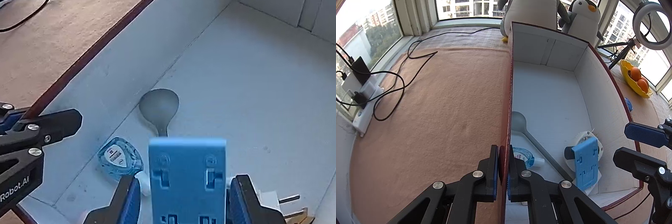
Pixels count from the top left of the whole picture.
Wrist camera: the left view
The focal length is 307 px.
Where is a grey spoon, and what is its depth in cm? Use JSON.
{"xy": [161, 107], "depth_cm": 27.6}
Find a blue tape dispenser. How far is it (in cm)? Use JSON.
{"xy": [121, 157], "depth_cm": 24.0}
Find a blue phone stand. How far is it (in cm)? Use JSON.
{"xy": [186, 207], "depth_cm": 12.1}
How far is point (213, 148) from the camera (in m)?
0.12
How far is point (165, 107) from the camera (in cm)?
27.5
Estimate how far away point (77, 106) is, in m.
0.21
